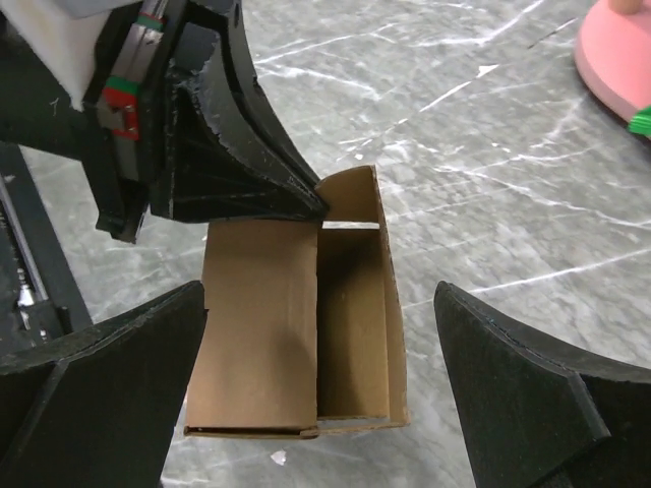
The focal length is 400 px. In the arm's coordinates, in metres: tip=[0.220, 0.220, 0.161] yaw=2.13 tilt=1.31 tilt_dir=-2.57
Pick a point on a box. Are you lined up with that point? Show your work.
Box: pixel (301, 356)
Going straight down, the gripper lands at: (334, 338)
Error right in the picture ≈ -0.013 m
Error up in the picture ≈ -0.015 m
Picture right, in the arm's axes = (cos(yaw), sin(yaw)) = (cos(2.13), sin(2.13)) = (-0.531, 0.848)
Picture up, in the arm's axes = (-sin(yaw), cos(yaw)) = (-0.848, -0.531)
Move = error right * picture right + error up * picture up = -0.013 * (-0.531, 0.848) + (-0.015) * (-0.848, -0.531) = (0.020, -0.003) m
New position = tip + move = (0.220, 0.220) + (0.020, -0.003) = (0.240, 0.217) m
Distance to move = sqrt(0.020^2 + (-0.003)^2) = 0.02022 m
Lined up (within 0.02 m)? 0.02022 >= 0.02, so no
